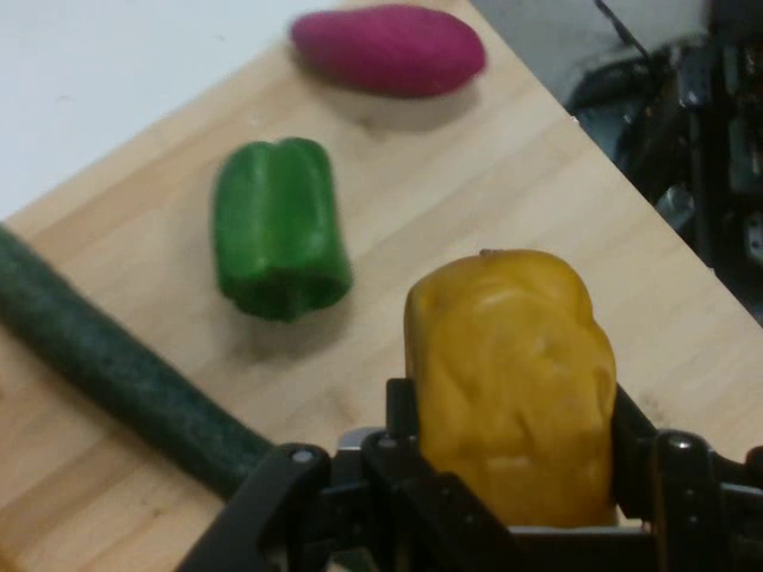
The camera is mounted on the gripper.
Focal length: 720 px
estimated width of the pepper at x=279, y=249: 5.9cm
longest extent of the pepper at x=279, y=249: 9.0cm
